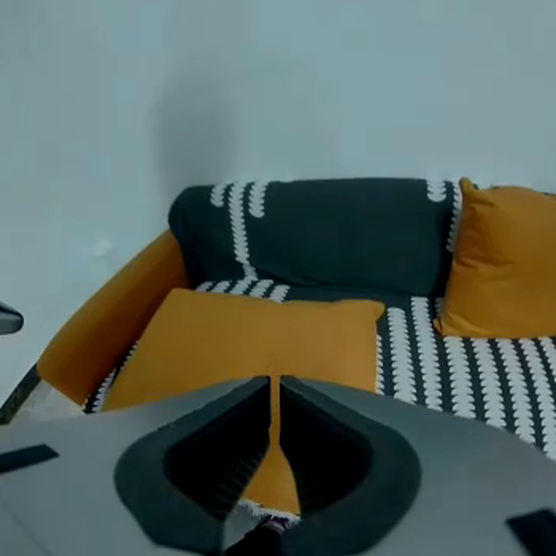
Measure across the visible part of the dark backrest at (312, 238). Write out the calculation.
Physical size ≈ 29.4 cm
Edge pixels: (310, 285), (315, 179)
Apparent size = √((315 − 310)² + (285 − 179)²) = 106 px
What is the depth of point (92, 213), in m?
0.990
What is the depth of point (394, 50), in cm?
37.4
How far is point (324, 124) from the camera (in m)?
0.524
